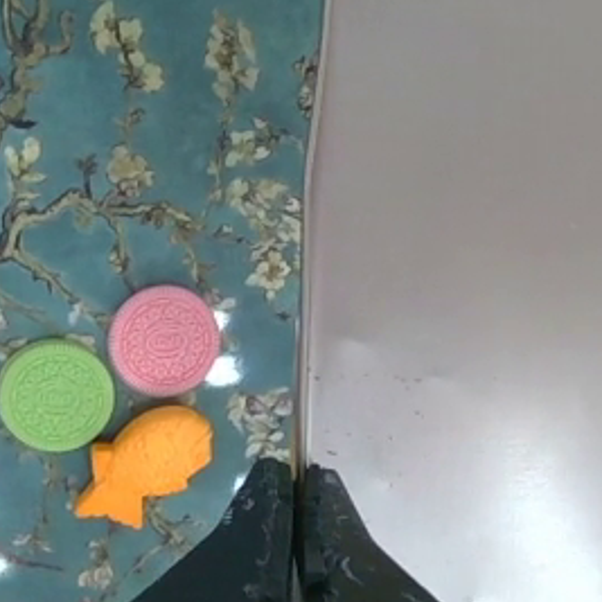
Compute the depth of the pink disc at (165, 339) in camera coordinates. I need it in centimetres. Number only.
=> 35.1
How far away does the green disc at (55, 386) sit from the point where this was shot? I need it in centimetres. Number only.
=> 34.0
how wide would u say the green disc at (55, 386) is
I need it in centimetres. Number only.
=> 4.4
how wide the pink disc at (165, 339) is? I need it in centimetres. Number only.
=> 4.4
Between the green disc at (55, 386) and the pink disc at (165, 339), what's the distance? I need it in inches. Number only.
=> 1.8
